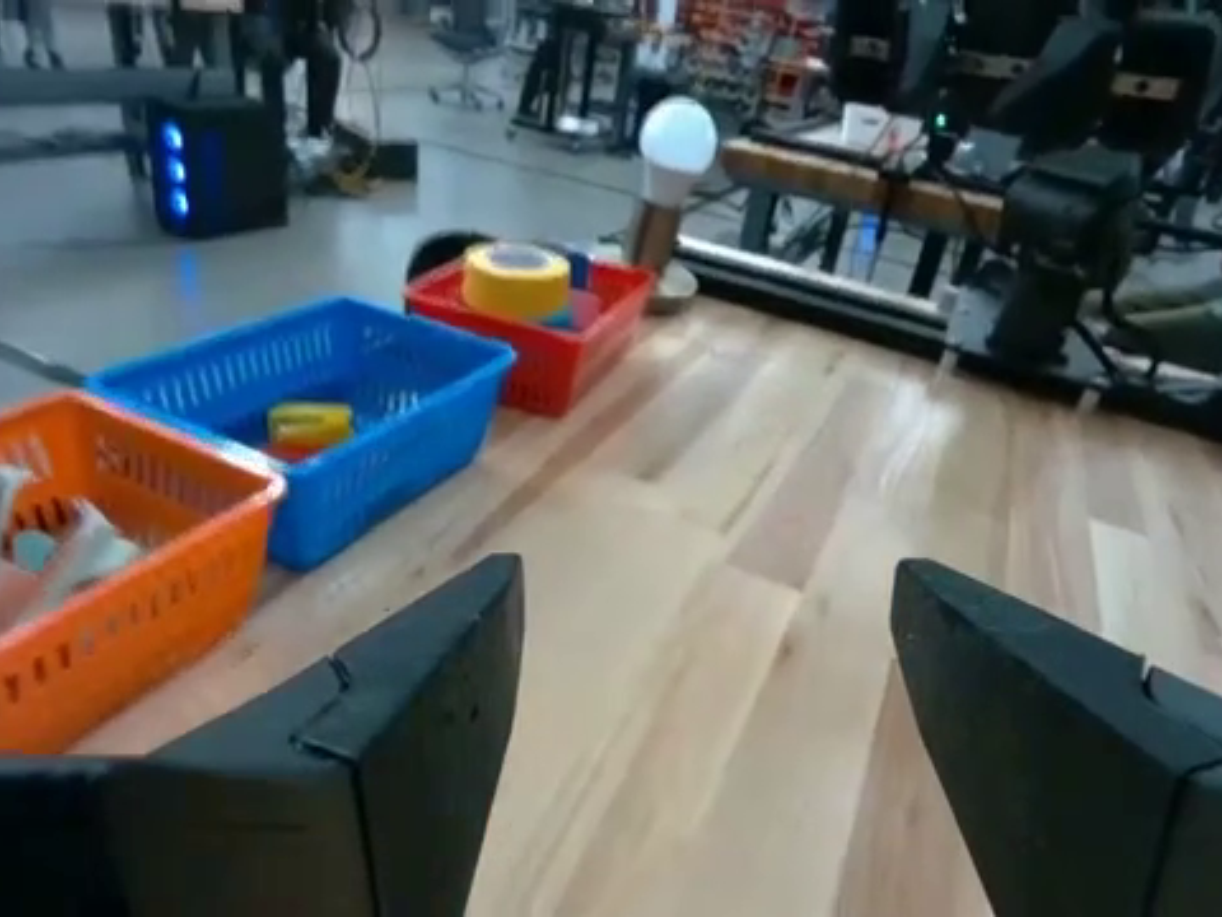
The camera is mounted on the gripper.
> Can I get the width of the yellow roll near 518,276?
roughly 5.9 cm
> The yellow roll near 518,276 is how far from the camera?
Roughly 46.1 cm.
